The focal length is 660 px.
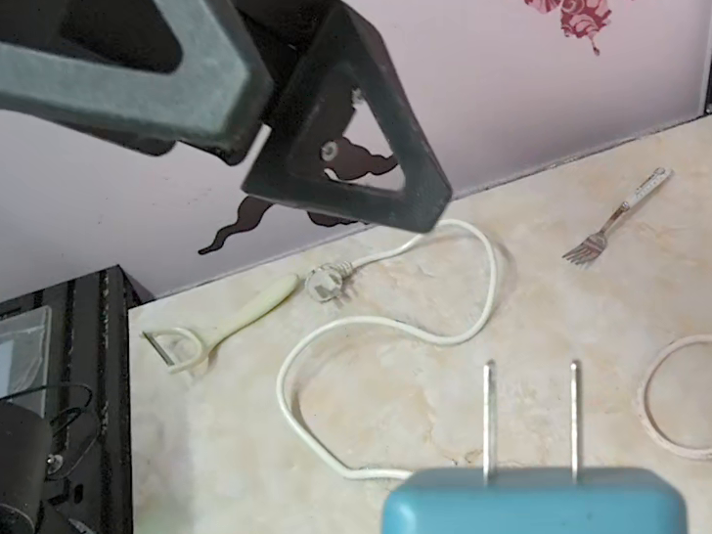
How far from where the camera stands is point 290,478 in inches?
20.70

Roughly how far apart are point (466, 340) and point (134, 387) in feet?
0.941

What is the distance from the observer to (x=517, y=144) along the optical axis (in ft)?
2.545

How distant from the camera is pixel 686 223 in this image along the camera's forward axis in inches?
23.87

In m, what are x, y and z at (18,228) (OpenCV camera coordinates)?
(-0.300, -0.031, 0.734)

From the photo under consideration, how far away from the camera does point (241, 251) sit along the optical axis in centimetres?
79.1

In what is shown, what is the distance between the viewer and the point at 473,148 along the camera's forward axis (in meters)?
0.770

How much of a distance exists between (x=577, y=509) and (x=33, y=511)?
423 mm

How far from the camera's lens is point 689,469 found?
0.433 meters

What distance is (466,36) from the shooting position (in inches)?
27.18

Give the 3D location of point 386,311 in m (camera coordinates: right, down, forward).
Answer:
(0.034, 0.039, 0.624)

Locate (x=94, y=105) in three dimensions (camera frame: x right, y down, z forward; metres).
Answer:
(-0.047, -0.029, 0.147)

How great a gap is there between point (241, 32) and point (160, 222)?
63.9cm

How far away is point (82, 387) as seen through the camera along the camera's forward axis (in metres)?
0.644

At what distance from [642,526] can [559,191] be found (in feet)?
2.124

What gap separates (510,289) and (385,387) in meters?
0.146

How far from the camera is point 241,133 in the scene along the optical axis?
0.447 ft
